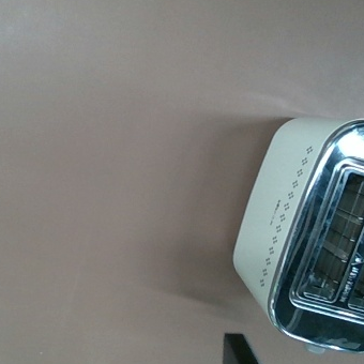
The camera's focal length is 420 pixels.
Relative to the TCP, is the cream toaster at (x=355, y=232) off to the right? yes
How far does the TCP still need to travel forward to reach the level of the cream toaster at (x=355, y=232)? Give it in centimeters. roughly 27.7 centimeters
